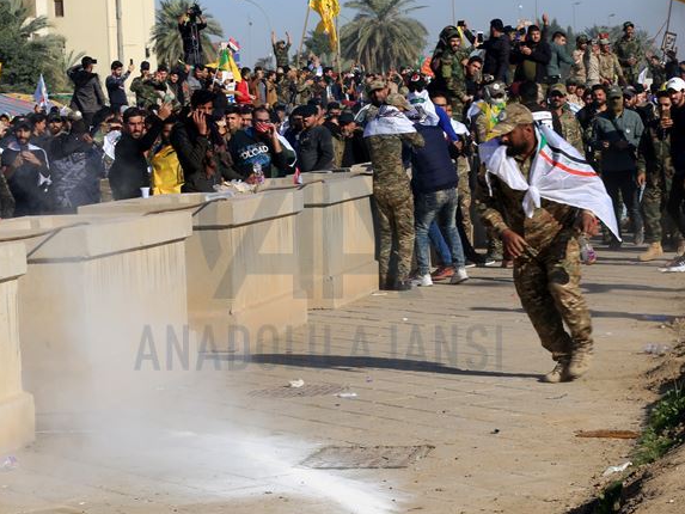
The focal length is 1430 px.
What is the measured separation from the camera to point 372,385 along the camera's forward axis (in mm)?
10459

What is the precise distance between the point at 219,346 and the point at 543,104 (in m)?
9.71

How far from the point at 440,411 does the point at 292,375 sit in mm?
1830

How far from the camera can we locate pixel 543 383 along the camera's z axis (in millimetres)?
10410

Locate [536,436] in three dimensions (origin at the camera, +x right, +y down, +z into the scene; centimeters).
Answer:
(118, 109, 871)

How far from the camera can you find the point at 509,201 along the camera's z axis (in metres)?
10.3

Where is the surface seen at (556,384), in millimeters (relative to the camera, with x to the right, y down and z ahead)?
(1548, 921, 10364)

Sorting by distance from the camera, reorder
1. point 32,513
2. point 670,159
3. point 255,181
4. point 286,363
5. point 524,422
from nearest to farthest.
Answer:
1. point 32,513
2. point 524,422
3. point 286,363
4. point 255,181
5. point 670,159

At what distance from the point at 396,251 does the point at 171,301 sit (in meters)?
5.67

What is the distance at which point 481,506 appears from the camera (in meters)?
7.14

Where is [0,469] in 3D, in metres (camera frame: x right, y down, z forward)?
(-1.88, 1.17, 7.84)

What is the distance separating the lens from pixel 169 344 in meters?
10.9

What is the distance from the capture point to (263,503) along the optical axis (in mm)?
7112

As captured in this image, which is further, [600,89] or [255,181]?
[600,89]

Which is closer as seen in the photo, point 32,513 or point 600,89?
point 32,513

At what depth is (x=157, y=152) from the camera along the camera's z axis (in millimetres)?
14229

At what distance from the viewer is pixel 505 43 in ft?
75.1

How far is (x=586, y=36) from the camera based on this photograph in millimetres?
26348

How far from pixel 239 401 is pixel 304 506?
299 centimetres

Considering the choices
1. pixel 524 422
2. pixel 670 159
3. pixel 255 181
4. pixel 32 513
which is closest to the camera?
pixel 32 513

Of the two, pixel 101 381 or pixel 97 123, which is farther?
pixel 97 123

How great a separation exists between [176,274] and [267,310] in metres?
1.84

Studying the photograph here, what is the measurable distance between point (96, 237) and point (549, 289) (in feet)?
10.6
